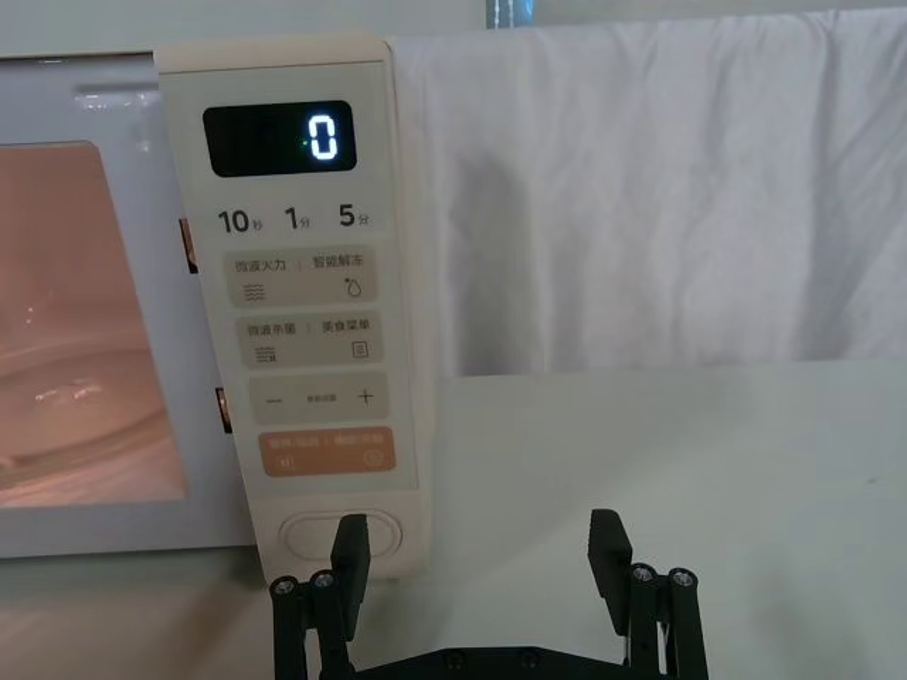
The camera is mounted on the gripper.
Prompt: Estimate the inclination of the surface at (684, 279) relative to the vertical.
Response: Roughly 3°.

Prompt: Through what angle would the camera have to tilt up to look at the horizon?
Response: Roughly 22°.

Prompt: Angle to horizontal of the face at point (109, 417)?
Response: Roughly 1°.

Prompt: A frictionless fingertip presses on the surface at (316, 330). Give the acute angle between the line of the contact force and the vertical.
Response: Roughly 88°.

